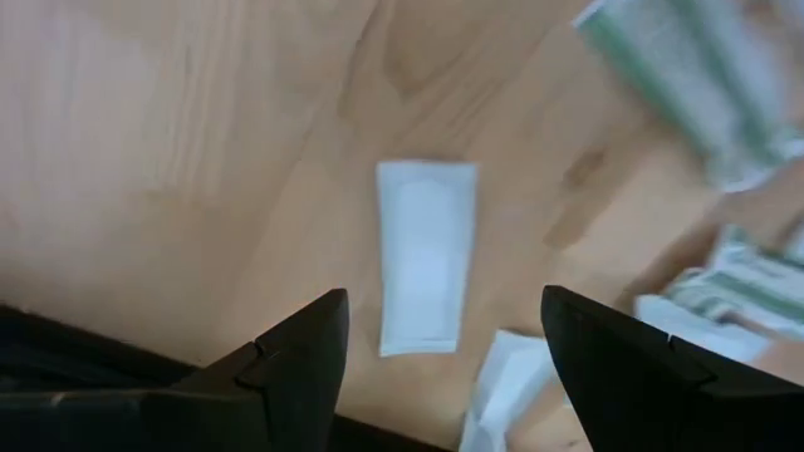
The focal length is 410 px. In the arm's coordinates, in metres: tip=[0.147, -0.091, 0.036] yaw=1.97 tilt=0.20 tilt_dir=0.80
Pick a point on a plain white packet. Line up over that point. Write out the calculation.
Plain white packet: pixel (425, 188)
Going straight down, the gripper lands at: (424, 222)
Gap right in the image ≈ 0.001 m
Gap up in the image ≈ 0.013 m
Image right, in the arm's axes = (cos(yaw), sin(yaw)) = (cos(1.97), sin(1.97)) = (-0.389, 0.921)
Image up, in the arm's axes = (-sin(yaw), cos(yaw)) = (-0.921, -0.389)
Move = gap right × image right + gap up × image up = 0.001 × (-0.389, 0.921) + 0.013 × (-0.921, -0.389) = (-0.012, -0.004) m
Goal = tip + move = (0.147, -0.091) + (-0.012, -0.004) = (0.135, -0.095) m
Length of the move = √((-0.012)² + (-0.004)²) = 0.013 m
Lined up to begin with (within 0.02 m)? 0.013 < 0.02, so yes
